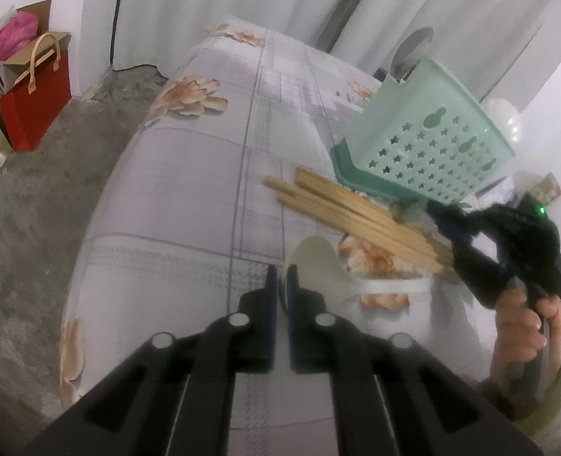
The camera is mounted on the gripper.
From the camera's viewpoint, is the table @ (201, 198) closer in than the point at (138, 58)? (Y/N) Y
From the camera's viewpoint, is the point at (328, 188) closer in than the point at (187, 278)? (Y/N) N
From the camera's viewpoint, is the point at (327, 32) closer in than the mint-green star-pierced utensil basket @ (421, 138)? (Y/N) N
